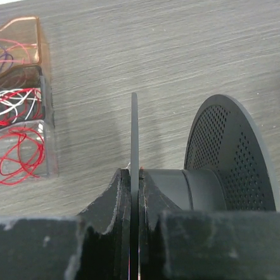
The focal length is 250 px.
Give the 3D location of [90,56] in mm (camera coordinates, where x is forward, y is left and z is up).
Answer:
(430, 86, 144)

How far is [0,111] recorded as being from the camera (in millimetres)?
351

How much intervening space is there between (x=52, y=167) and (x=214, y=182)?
0.934ft

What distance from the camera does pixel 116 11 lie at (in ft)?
1.479

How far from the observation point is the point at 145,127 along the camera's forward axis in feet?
1.347

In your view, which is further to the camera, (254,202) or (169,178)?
(169,178)

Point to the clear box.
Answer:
(43, 128)

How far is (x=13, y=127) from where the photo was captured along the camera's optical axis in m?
0.346

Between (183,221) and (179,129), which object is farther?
(179,129)

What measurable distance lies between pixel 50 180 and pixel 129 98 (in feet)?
0.596

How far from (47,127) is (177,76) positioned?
0.756 ft

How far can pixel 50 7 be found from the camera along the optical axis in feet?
1.457

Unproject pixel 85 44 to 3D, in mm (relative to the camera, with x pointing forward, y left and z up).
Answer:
(433, 95, 165)

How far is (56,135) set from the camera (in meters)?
0.400

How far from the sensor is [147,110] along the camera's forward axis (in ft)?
1.367

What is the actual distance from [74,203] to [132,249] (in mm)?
305

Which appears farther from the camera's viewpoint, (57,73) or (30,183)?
(57,73)

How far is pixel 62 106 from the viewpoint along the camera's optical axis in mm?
410
